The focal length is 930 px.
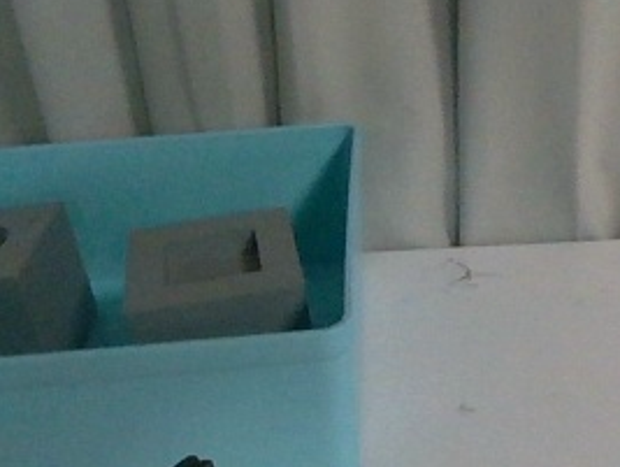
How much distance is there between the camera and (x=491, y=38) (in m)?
0.556

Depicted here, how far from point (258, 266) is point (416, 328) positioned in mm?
117

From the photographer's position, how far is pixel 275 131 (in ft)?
1.949

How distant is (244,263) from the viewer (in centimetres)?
50.9

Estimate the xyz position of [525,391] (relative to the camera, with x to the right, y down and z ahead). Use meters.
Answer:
(0.120, 0.088, 0.503)

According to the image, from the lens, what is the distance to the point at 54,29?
1.920ft

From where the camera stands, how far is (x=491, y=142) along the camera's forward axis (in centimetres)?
59.9

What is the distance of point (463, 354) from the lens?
1.764 feet

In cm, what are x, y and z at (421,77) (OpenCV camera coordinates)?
(7.1, -9.9, 58.9)

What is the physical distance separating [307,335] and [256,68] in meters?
0.244

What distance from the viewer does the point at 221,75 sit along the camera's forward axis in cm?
59.0

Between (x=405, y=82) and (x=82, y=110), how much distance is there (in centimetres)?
20.2

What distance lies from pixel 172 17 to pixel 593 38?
253 millimetres

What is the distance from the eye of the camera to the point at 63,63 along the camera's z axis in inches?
23.50

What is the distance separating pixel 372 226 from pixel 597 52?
0.638 feet

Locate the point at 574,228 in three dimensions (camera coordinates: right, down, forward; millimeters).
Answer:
(185, -3, 629)

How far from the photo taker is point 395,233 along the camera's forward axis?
650 mm

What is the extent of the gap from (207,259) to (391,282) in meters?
0.151
